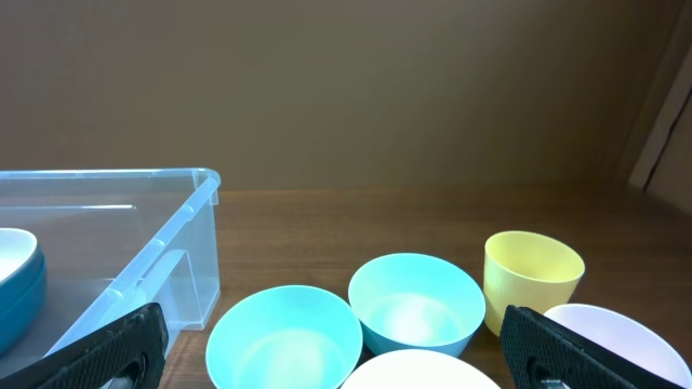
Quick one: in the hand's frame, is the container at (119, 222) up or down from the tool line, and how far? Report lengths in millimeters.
104 mm down.
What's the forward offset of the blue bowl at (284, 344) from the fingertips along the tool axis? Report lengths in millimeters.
160 mm.
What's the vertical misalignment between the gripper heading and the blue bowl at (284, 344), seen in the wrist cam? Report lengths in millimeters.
185 mm down.
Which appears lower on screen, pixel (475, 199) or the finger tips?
The finger tips.
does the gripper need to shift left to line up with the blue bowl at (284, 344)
Yes.
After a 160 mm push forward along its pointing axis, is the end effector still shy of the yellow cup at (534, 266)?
Yes.
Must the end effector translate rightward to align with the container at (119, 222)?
No.
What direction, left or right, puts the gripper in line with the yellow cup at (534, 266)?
Right.
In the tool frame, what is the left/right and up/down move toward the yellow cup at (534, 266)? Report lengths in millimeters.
185 mm right, 134 mm down.
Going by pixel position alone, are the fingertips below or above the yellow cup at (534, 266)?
Below.
